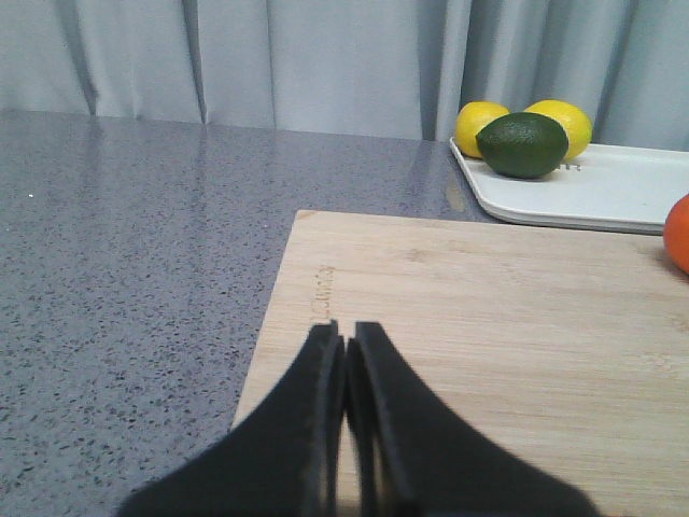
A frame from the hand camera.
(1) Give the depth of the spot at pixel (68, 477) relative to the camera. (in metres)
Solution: 0.18 metres
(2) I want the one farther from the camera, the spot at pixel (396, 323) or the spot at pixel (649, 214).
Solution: the spot at pixel (649, 214)
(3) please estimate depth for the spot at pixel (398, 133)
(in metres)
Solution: 0.67 metres
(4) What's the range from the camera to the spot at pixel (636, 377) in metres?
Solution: 0.22 metres
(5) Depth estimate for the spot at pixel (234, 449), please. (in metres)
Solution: 0.07 metres
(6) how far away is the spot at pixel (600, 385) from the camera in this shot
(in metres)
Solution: 0.22 metres
